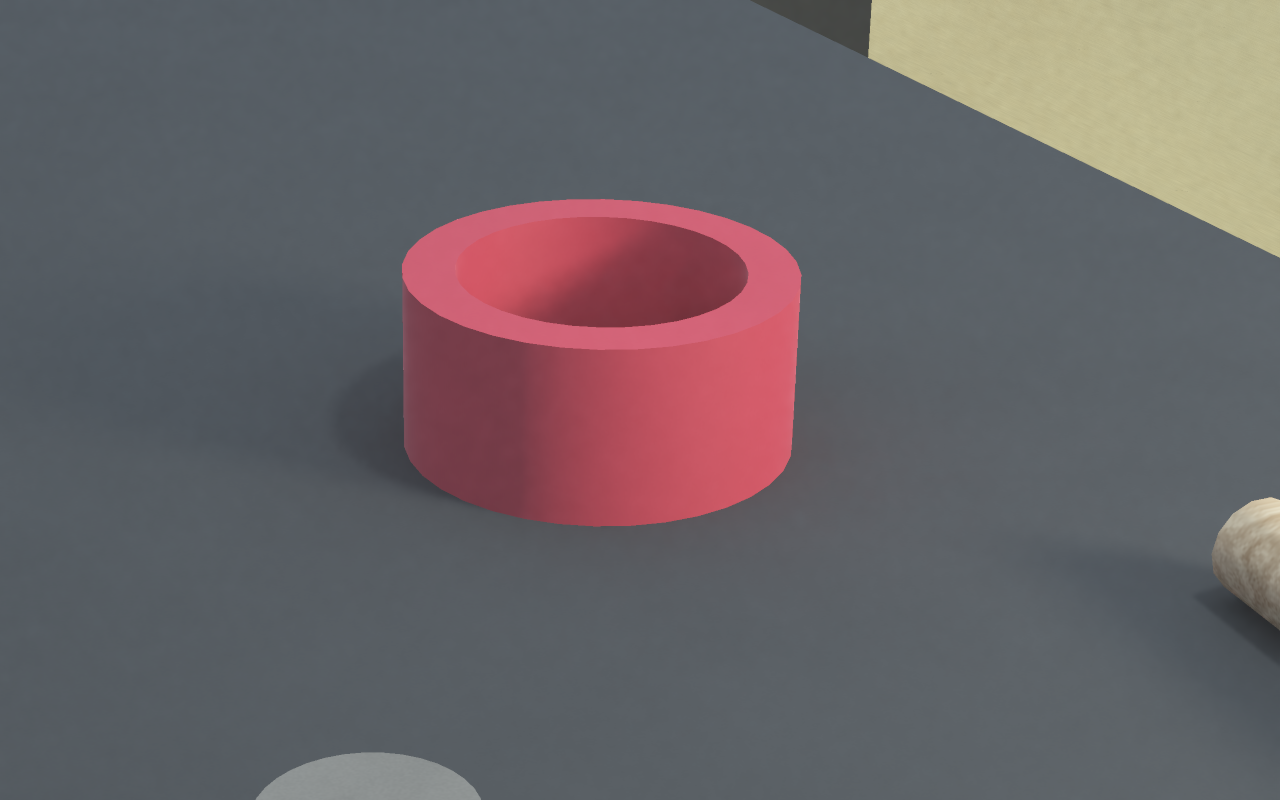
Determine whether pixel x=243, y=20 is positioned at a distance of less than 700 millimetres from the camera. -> No.
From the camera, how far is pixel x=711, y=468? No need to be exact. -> ~679 millimetres.
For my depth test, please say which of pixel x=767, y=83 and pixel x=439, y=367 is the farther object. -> Pixel x=767, y=83.
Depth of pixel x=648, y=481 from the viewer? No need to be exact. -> ~673 millimetres.
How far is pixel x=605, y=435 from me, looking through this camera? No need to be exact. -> ~666 millimetres.
